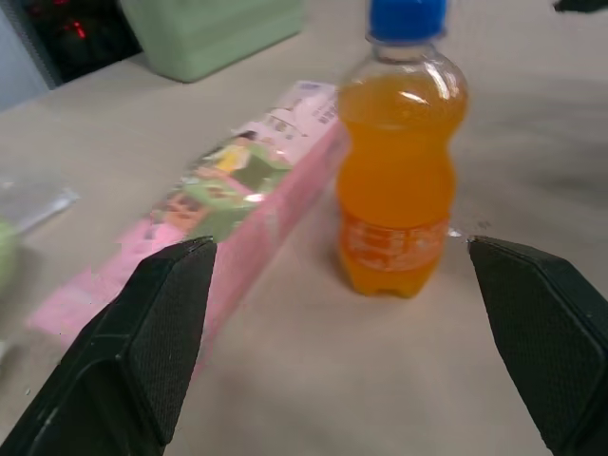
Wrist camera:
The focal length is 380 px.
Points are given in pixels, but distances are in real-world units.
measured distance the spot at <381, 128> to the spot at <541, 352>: 9.6 cm.
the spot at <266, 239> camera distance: 23.6 cm.
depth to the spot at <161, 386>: 6.7 cm.
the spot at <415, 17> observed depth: 11.8 cm.
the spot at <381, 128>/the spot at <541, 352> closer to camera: The spot at <541, 352>.
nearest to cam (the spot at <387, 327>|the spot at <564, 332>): The spot at <564, 332>.
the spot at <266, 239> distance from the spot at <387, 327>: 8.9 cm.
